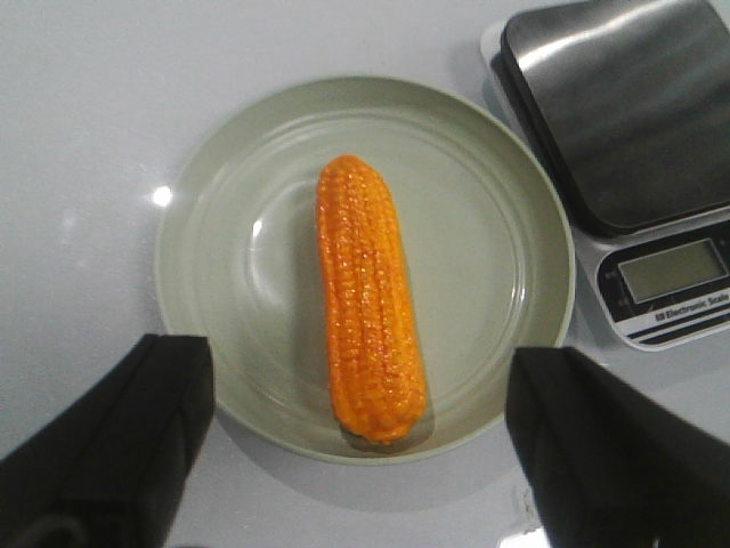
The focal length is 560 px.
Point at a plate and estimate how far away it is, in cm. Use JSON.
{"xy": [487, 242], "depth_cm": 29.5}
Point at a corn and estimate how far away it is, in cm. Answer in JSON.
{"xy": [373, 354], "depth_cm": 23.2}
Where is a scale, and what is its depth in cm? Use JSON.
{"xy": [614, 86], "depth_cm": 30.2}
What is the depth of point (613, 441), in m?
0.08
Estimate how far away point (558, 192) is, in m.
0.29
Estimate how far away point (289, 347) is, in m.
0.27
